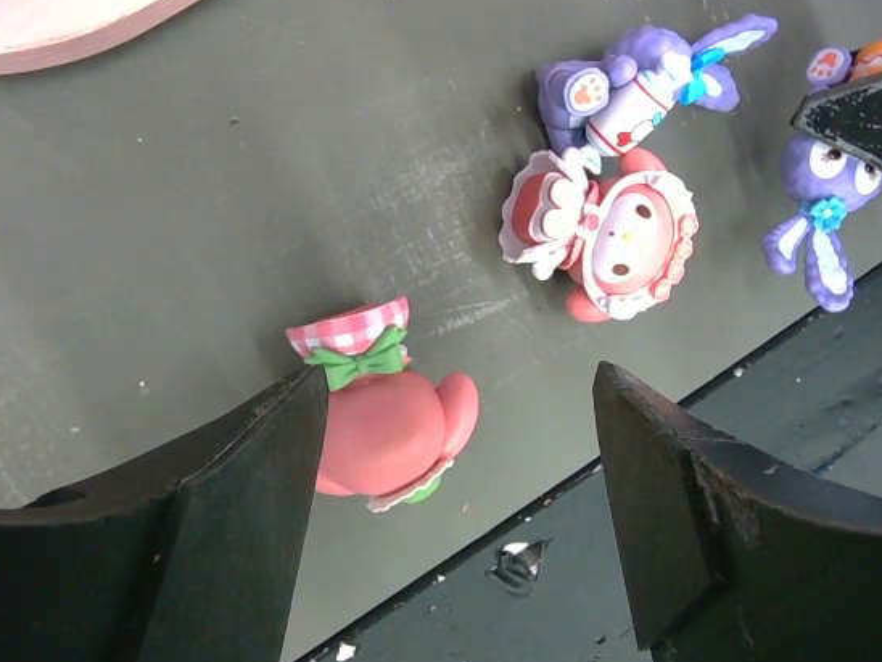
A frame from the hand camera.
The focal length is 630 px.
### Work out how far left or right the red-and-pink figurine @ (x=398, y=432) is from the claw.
Left: 1.6 cm.

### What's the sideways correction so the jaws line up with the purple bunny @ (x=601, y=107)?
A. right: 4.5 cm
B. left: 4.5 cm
A.

